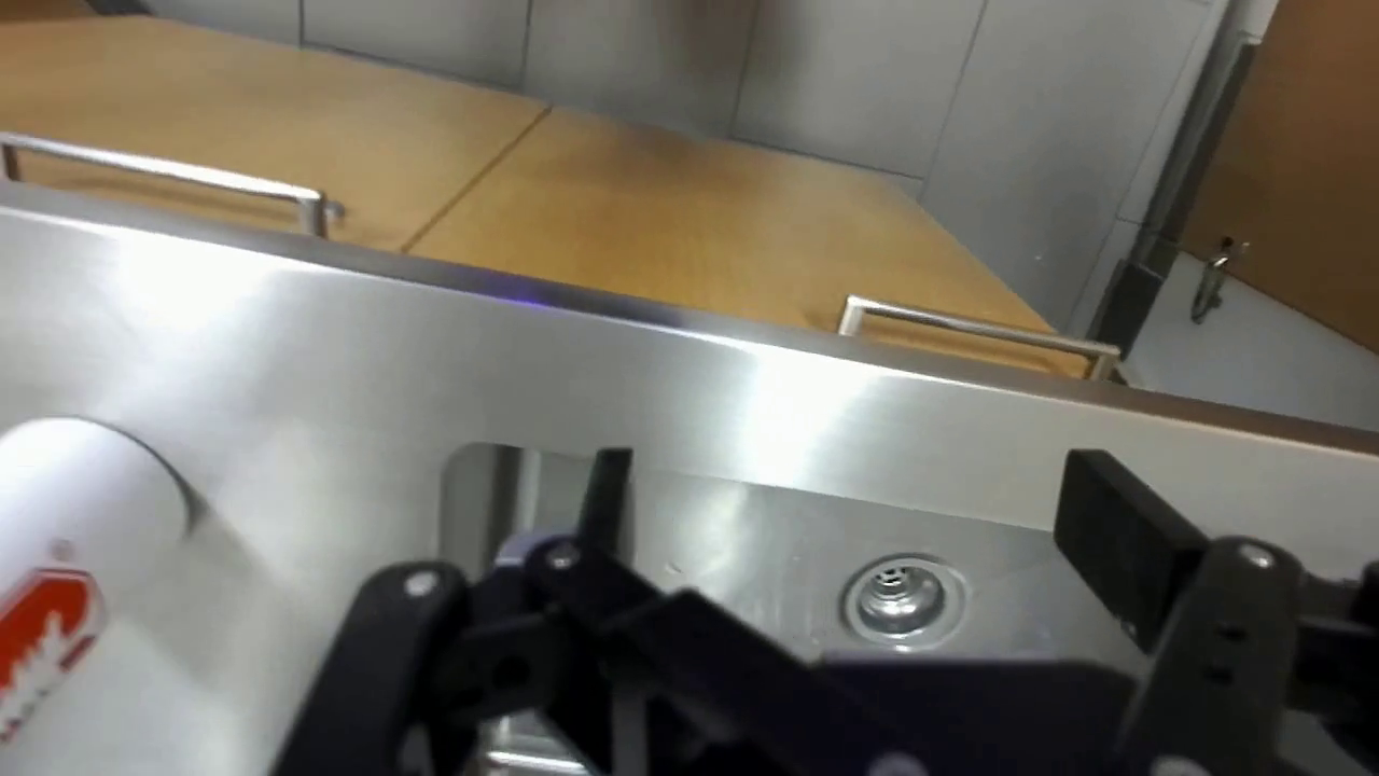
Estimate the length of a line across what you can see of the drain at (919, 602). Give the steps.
Real size ~ 12.1 cm
Opposite edges: (841, 602), (963, 602)
Size in pixels = 963 - 841 = 122 px
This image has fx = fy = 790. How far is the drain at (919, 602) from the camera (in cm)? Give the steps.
Distance from the camera = focal length * real size / size in pixels = 790 * 12.1 / 122 = 78.4 cm
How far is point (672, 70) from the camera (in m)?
1.117
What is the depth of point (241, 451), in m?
0.388
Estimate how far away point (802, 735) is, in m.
0.074
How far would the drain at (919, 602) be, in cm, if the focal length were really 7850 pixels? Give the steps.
Distance from the camera = focal length * real size / size in pixels = 7850 * 12.1 / 122 = 778.6 cm
